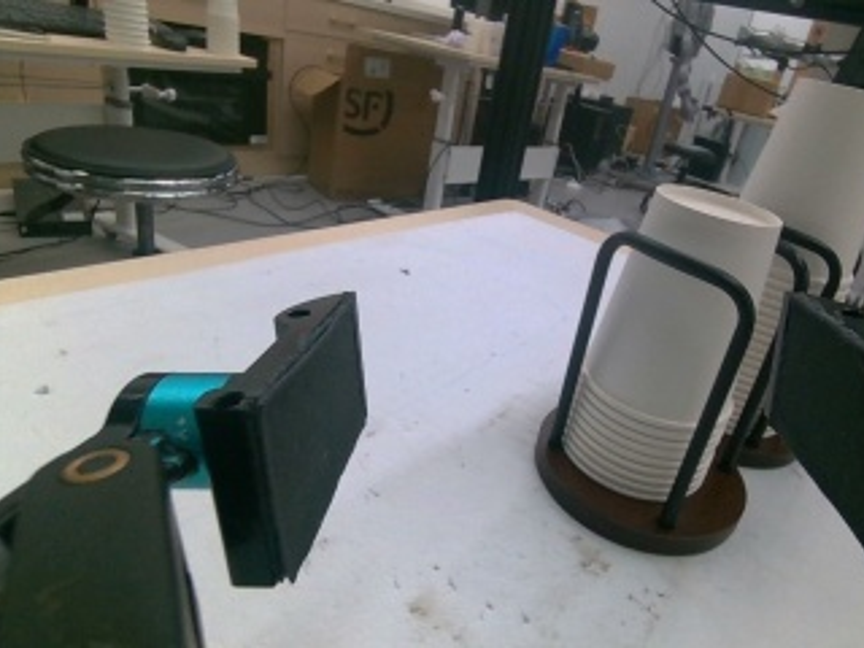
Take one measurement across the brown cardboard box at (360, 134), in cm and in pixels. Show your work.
Physical size ≈ 63.1 cm
Endpoints: (354, 199), (369, 49)
Size in pixels = √((369 - 354)² + (199 - 49)²) = 151 px
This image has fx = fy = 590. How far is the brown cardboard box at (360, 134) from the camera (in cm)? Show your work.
Distance from the camera = focal length × physical size / size in pixels = 590 × 63.1 / 151 = 246.5 cm
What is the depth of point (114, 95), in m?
1.640
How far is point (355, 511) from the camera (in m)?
0.245
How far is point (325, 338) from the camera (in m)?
0.090
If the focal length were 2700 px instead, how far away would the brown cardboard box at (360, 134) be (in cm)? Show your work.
Distance from the camera = focal length × physical size / size in pixels = 2700 × 63.1 / 151 = 1128.3 cm
